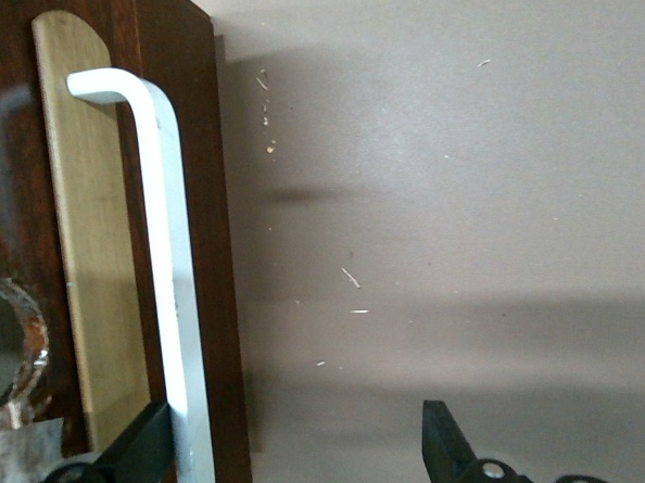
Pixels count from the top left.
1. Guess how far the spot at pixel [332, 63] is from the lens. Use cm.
26.8 cm.
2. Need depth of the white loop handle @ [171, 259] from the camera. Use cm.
14.2 cm.
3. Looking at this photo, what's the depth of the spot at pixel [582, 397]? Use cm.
23.9 cm.
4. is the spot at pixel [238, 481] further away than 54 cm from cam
No.
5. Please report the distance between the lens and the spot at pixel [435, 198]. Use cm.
25.5 cm.
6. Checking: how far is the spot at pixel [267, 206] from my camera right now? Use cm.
29.0 cm.
